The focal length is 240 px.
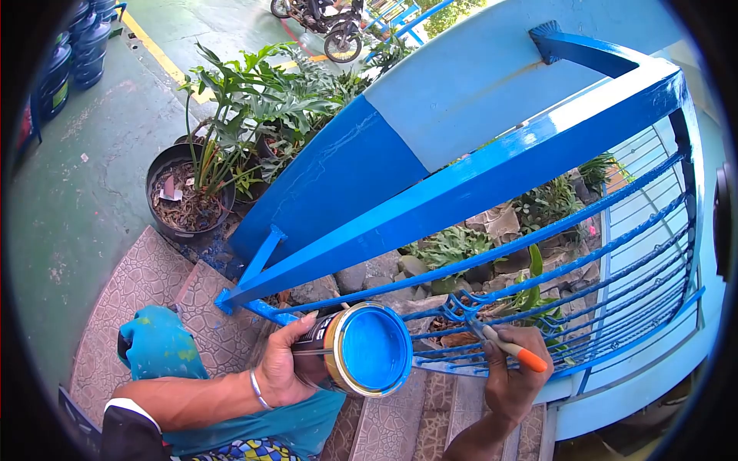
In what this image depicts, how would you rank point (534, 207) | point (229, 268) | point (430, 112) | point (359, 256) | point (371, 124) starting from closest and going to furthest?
1. point (359, 256)
2. point (430, 112)
3. point (371, 124)
4. point (229, 268)
5. point (534, 207)

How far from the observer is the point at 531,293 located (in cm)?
66.2

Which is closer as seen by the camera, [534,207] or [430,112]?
[430,112]

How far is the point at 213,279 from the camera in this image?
26.60 inches

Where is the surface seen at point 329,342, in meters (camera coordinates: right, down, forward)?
(-0.042, 0.117, 0.207)

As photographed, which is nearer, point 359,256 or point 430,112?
point 359,256

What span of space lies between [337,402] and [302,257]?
466mm

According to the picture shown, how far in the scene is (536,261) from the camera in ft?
2.28

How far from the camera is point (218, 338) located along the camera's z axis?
1.969ft

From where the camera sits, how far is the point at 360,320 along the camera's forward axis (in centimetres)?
25.8

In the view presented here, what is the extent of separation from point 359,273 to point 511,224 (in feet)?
3.65

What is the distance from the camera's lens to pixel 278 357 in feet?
0.77

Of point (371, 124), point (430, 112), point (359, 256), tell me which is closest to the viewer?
point (359, 256)

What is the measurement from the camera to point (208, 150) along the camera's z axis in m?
0.63

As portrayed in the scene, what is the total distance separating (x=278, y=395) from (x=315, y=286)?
2.401 ft

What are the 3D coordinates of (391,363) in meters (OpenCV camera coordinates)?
(0.025, 0.178, 0.261)

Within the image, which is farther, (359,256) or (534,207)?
(534,207)

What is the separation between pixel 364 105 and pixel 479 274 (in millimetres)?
1515

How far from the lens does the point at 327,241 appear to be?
292 mm

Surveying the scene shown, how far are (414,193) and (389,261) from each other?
125.6 centimetres

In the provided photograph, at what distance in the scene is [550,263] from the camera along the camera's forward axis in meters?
1.10

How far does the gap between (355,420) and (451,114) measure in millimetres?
863

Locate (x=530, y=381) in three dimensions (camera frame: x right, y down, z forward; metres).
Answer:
(0.168, 0.167, 0.164)
